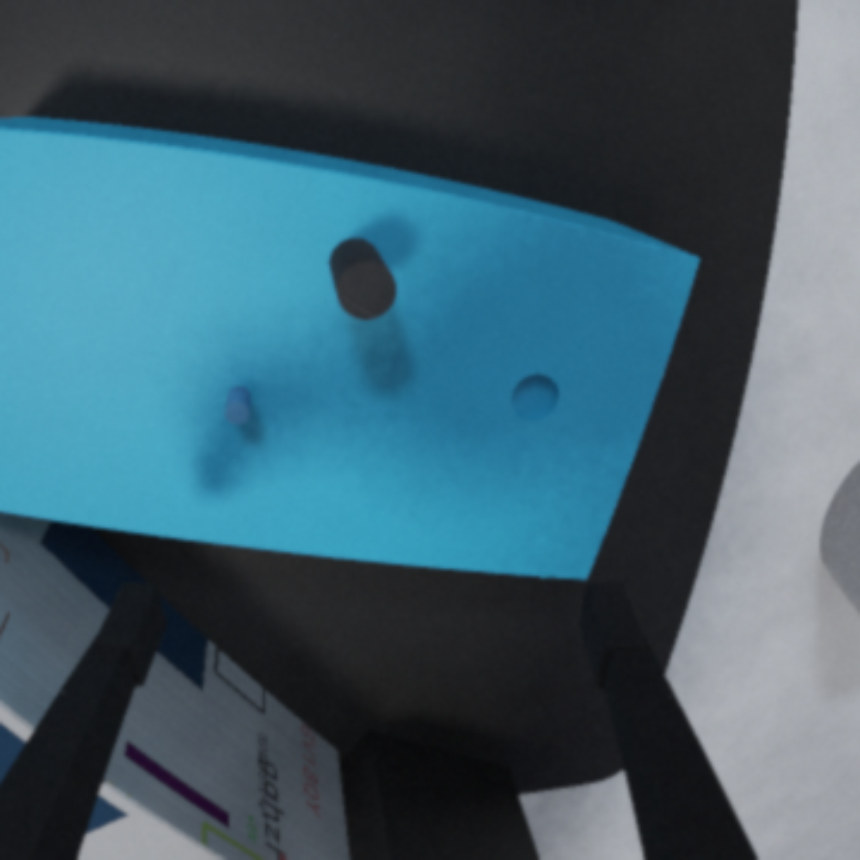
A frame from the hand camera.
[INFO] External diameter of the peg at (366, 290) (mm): 11
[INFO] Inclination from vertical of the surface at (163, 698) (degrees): 0
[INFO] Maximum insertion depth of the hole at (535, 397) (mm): 5
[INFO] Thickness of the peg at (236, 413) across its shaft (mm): 5
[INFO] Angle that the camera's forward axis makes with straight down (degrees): 27
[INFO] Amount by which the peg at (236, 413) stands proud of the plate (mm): 9
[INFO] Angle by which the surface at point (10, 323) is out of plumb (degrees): 90
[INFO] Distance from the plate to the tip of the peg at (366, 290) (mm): 24
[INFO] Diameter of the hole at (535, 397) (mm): 11
